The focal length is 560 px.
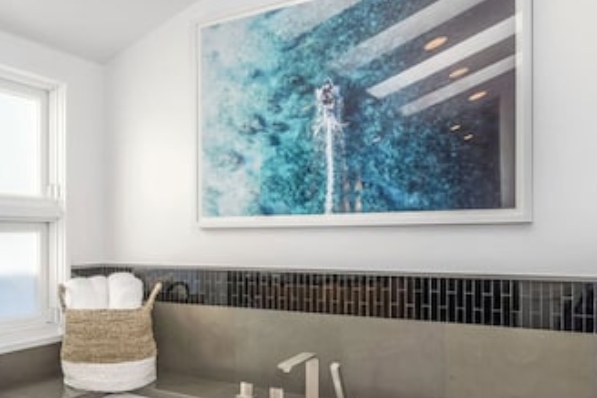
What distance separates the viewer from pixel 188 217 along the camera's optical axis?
2.50 metres

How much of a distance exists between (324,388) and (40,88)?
1.83m

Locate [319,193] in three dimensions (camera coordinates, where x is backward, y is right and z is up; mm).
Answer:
(-2222, 69, 20)

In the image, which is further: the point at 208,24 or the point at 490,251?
the point at 208,24

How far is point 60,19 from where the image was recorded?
227 centimetres

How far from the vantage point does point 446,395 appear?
2004mm

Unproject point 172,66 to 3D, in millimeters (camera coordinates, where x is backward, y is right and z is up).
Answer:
(-2570, -598, 621)

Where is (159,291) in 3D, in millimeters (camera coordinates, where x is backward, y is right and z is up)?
(-2501, -647, -429)

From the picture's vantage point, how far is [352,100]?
2185mm

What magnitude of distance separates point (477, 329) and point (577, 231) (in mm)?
430

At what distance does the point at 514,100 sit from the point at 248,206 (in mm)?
1035

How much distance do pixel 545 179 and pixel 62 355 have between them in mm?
1911

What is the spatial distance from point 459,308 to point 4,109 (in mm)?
2022

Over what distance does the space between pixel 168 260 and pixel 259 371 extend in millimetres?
661

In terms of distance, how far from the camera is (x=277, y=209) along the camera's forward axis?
2296 millimetres

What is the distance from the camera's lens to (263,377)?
229 centimetres

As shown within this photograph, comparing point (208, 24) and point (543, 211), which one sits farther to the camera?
point (208, 24)

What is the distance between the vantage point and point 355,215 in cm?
216

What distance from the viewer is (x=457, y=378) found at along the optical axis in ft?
6.52

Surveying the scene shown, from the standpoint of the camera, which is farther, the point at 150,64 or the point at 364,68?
the point at 150,64

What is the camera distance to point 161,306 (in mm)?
2494
